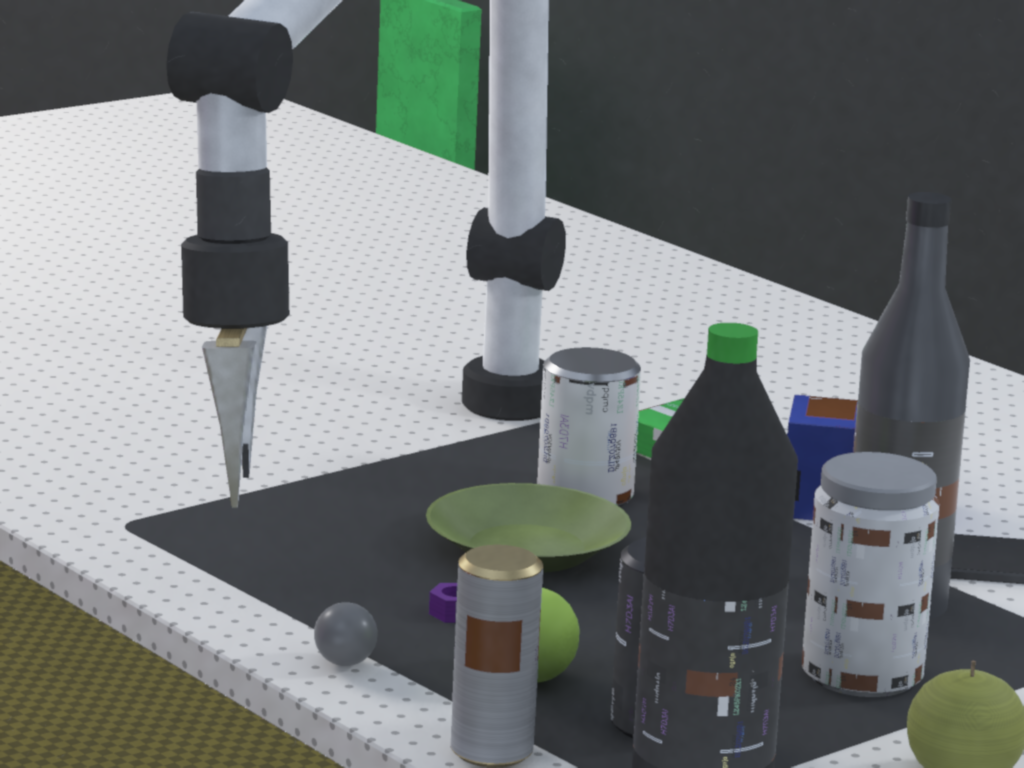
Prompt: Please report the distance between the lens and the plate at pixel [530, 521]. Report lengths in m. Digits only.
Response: 2.62

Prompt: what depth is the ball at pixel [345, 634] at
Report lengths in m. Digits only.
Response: 2.33

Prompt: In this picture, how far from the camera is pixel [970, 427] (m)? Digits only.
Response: 2.89

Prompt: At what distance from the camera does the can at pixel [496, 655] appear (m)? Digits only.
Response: 2.19

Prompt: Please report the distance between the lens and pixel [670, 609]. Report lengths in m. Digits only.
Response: 2.10

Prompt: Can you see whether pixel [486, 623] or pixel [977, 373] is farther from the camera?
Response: pixel [977, 373]

